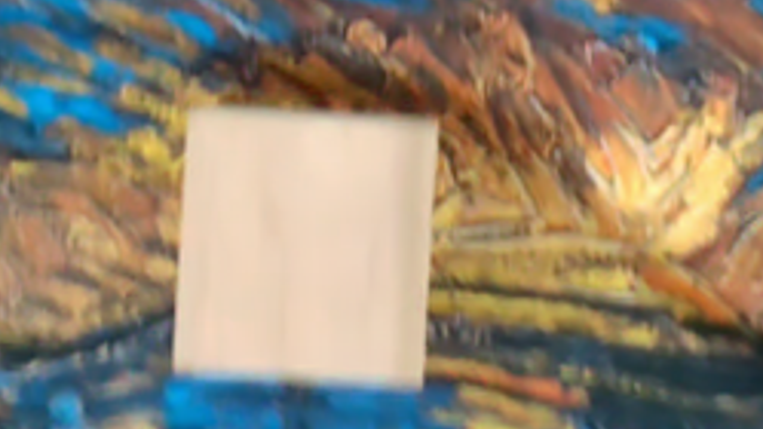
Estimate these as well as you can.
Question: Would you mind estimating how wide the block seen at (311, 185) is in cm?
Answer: 5.7 cm

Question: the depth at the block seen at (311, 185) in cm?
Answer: 32.2 cm

